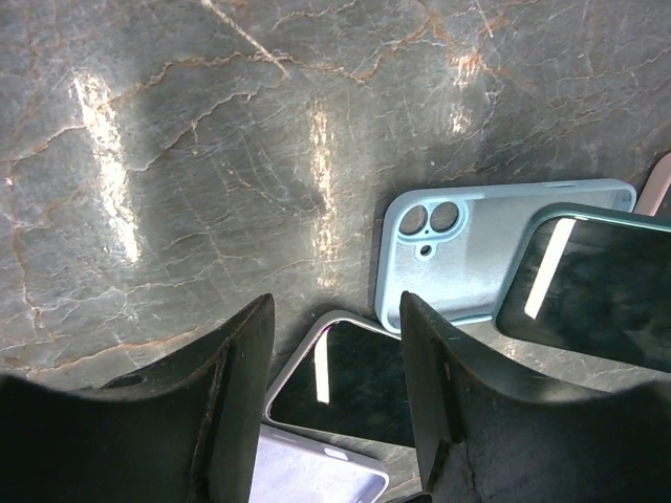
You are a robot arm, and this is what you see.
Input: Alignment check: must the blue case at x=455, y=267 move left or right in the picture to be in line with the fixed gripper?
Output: left
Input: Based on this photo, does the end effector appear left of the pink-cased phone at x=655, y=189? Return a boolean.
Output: true
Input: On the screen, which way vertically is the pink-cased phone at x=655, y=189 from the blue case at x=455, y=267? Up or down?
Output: up
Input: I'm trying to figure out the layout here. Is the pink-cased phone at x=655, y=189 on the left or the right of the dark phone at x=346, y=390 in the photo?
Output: right
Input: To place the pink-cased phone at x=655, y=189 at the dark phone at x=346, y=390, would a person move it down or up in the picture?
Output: down
